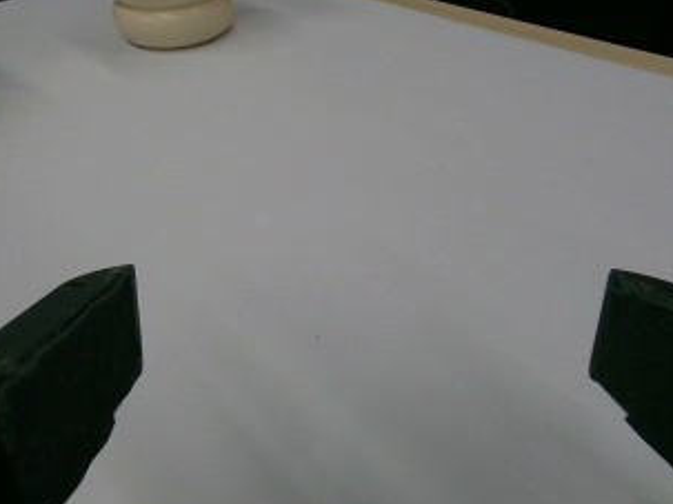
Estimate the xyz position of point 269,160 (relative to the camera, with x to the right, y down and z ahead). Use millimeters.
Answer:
(-39, -53, 280)

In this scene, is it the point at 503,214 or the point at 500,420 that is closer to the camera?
the point at 500,420

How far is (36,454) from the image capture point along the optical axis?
0.060 meters

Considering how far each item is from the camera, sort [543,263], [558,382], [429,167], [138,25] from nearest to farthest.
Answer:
1. [558,382]
2. [543,263]
3. [429,167]
4. [138,25]

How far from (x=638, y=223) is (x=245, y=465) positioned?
0.691 feet

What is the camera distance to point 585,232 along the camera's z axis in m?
0.234

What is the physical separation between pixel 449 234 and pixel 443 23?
11.13 inches

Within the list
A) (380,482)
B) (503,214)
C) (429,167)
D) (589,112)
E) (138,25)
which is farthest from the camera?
(138,25)

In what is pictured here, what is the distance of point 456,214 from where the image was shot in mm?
244

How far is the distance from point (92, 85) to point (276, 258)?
24.1 centimetres

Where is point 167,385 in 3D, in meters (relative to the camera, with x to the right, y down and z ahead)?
(-0.063, 0.049, 0.177)

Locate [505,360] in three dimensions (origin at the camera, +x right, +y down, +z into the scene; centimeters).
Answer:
(6.3, 4.1, 18.3)

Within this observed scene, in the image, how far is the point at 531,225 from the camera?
9.36 inches

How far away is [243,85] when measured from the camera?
0.350 m

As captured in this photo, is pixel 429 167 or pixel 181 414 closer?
pixel 181 414

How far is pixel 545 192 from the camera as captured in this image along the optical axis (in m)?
0.257

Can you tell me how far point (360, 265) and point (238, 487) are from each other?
0.345 feet

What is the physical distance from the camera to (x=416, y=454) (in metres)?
0.158

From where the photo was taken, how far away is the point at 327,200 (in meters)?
0.253

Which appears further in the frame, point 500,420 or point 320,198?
point 320,198

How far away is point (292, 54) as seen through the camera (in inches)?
15.27

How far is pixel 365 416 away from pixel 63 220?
183 mm

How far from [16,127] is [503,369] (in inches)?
12.95
